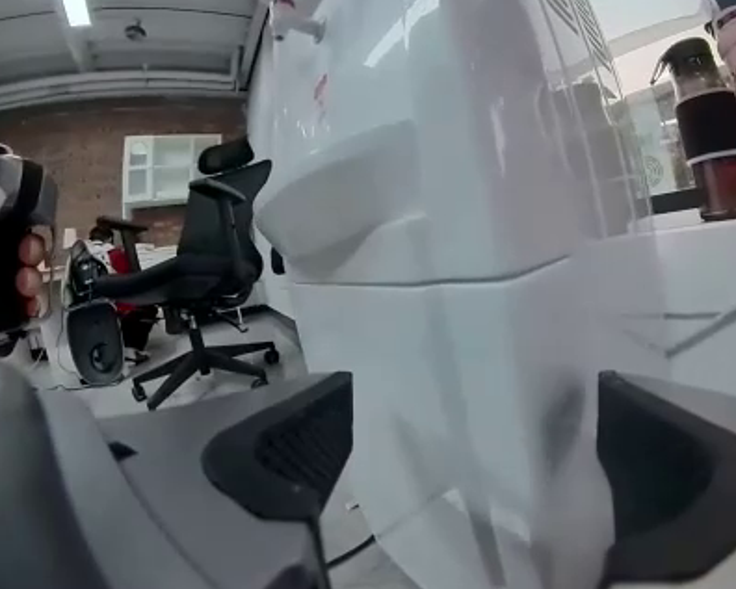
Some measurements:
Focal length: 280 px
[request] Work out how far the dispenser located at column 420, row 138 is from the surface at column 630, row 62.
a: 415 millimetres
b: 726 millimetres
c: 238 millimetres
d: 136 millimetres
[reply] b: 726 millimetres
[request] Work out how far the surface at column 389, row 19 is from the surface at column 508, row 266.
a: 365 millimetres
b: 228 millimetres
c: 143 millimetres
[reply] c: 143 millimetres
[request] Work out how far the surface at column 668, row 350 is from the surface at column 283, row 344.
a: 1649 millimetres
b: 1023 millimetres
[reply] a: 1649 millimetres
